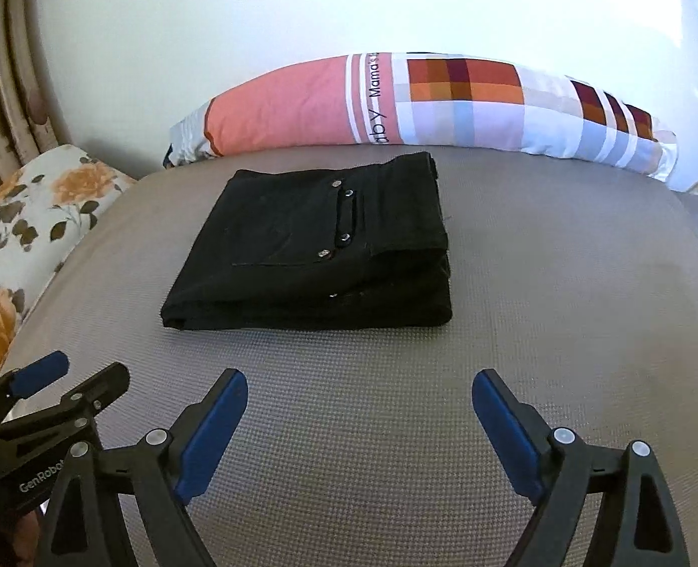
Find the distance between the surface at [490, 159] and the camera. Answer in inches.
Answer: approx. 16.3 in
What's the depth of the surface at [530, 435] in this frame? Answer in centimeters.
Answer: approx. 6.7 cm
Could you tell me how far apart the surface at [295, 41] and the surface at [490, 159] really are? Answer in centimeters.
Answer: approx. 40.7 cm
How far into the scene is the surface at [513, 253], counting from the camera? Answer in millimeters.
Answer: approx. 275 mm
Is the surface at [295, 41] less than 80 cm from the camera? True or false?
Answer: true
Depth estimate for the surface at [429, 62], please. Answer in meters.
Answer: approx. 0.374 m
